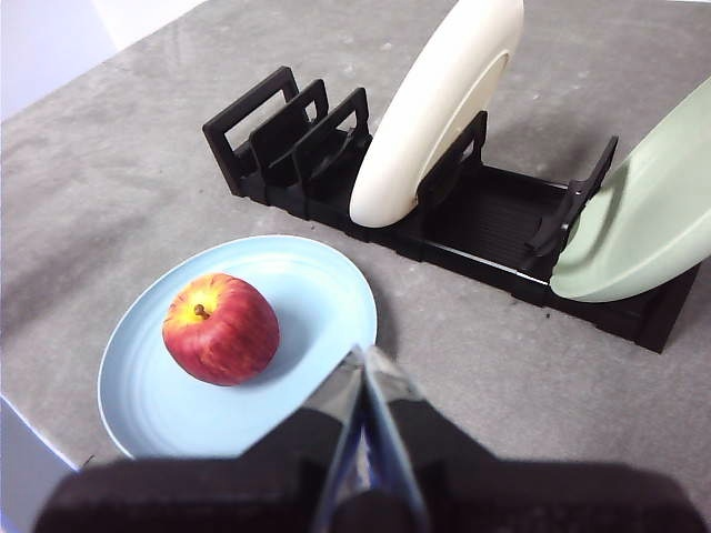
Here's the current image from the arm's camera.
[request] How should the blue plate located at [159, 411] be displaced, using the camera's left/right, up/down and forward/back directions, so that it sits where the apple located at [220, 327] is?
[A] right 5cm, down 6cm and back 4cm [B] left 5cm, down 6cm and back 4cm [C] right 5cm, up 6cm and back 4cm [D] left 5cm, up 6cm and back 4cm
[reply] C
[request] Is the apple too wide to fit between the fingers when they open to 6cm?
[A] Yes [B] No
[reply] A
